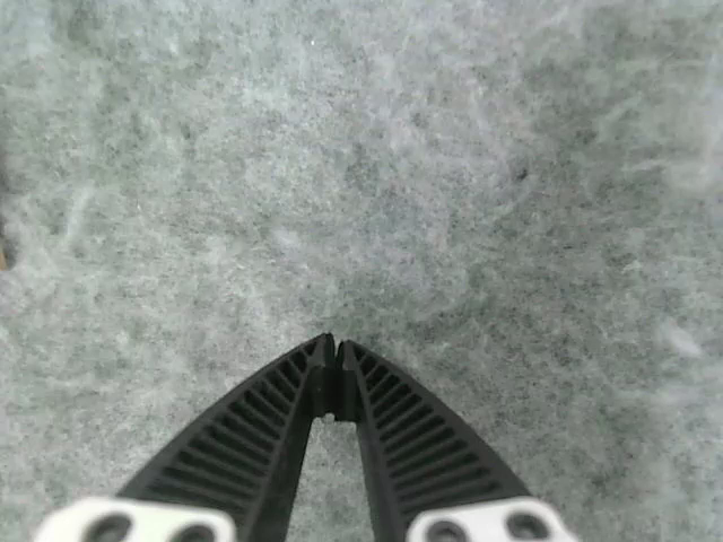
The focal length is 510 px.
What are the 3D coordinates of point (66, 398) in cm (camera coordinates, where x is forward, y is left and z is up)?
(13.6, 7.6, -3.5)

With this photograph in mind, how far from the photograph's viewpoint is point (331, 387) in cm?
11.7

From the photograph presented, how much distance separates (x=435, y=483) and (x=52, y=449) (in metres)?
0.11

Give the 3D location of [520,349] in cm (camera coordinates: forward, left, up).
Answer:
(13.3, -4.3, -2.2)

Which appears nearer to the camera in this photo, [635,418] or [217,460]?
[217,460]

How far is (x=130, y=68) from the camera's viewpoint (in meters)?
0.14

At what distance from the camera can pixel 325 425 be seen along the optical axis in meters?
0.13

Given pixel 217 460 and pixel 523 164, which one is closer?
pixel 217 460

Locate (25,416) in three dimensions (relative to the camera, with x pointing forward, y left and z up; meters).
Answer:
(0.136, 0.087, -0.040)

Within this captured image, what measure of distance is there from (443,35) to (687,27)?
6.7 centimetres

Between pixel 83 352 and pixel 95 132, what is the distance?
0.06m

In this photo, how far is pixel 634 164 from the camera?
0.450 feet

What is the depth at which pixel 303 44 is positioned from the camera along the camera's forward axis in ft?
0.47

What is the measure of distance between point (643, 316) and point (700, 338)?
0.051ft

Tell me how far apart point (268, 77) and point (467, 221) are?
0.07m

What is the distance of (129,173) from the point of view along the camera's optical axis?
14.0cm

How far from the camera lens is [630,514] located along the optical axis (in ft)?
0.42

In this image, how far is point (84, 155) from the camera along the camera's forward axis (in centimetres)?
14.1

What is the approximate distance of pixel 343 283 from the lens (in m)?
0.14

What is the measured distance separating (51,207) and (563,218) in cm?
13.8
